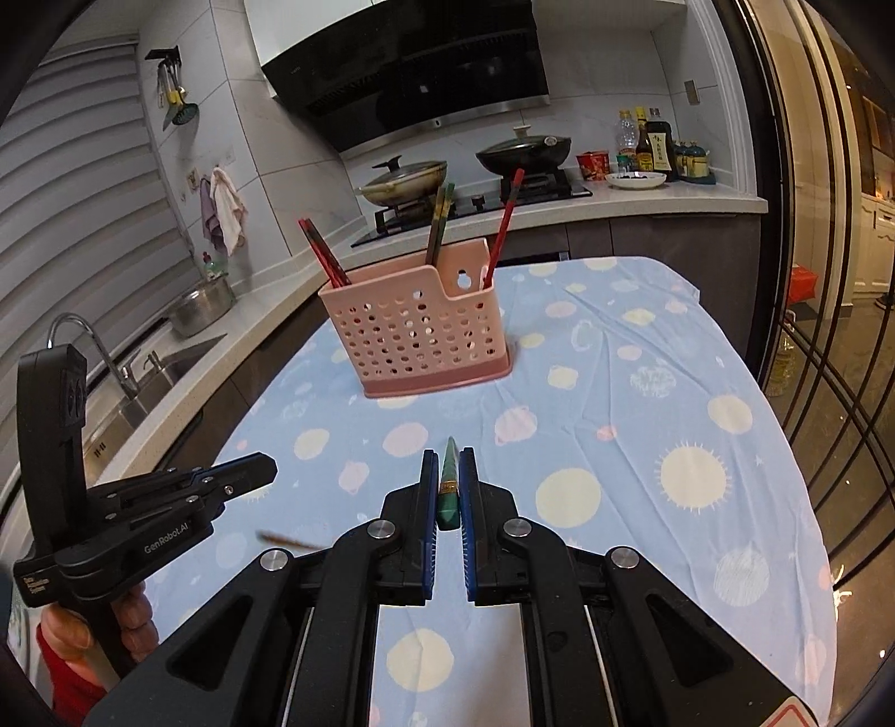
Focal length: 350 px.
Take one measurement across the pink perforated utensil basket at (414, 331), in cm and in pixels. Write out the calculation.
Physical size: about 15.9 cm
Edges: (400, 257), (428, 391)
Size in pixels = sqrt((428 - 400)^2 + (391 - 257)^2) = 137 px
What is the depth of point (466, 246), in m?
0.360
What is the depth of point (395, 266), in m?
0.384
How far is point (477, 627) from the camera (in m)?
0.182
